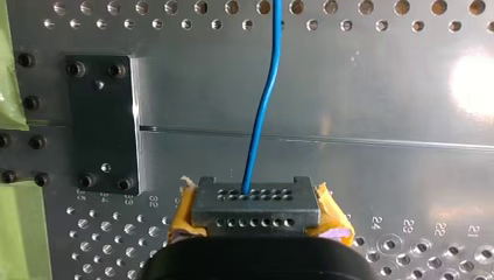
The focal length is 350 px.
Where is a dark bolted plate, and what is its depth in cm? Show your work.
Pixel: (100, 123)
Edges: (97, 55), (107, 191)
Size in pixels = sqrt((107 - 97)**2 + (191 - 55)**2) = 136 px
Real size ~ 9.8 cm
Distance from the camera = focal length * real size / size in pixels = 350 * 9.8 / 136 = 25.2 cm
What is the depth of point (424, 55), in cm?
20.6
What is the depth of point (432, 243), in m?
0.233
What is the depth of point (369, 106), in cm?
21.9
